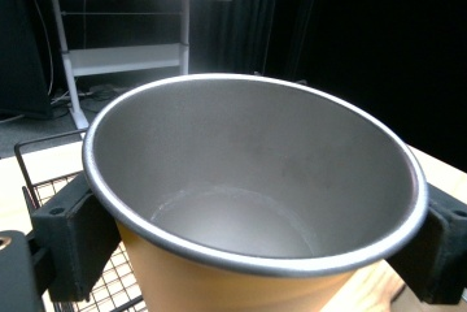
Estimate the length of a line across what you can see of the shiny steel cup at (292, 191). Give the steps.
Real span ≈ 6.8 cm
Endpoints: (97, 194), (426, 190)
Span in pixels = √((426 − 97)² + (194 − 190)²) = 329 px
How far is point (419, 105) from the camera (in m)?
1.068
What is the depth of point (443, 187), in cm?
42.3
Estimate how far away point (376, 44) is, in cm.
115.8
